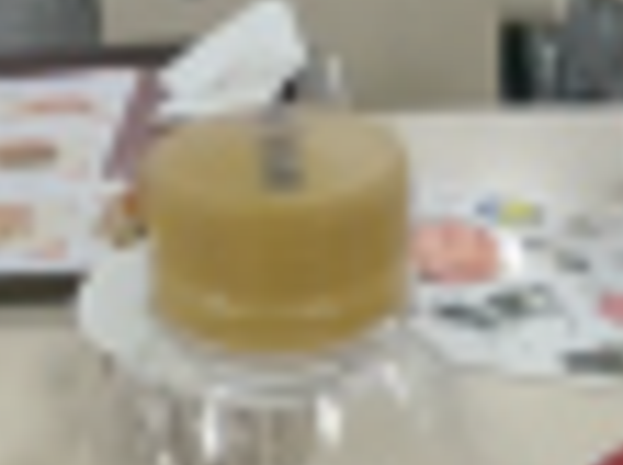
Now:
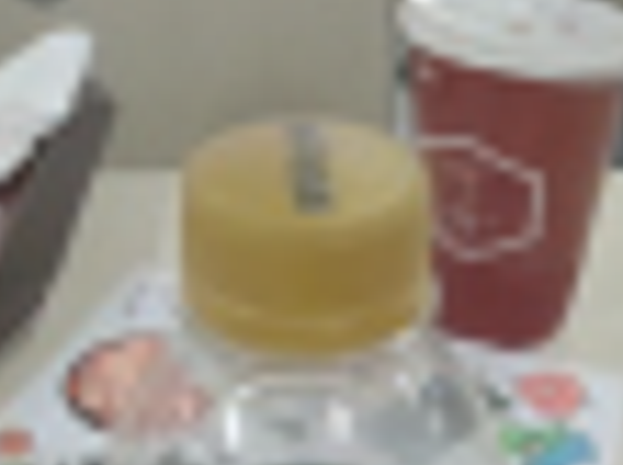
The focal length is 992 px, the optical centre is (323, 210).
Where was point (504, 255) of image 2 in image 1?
out of view
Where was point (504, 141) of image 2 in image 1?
out of view
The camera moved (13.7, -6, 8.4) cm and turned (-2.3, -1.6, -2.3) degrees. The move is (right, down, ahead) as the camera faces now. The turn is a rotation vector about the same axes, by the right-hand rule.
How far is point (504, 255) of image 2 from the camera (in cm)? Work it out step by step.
Match in image 1: out of view, so can't triangulate
Depth ~ 35.9 cm
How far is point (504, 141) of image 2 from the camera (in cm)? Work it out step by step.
Match in image 1: out of view, so can't triangulate
Depth ~ 33.4 cm
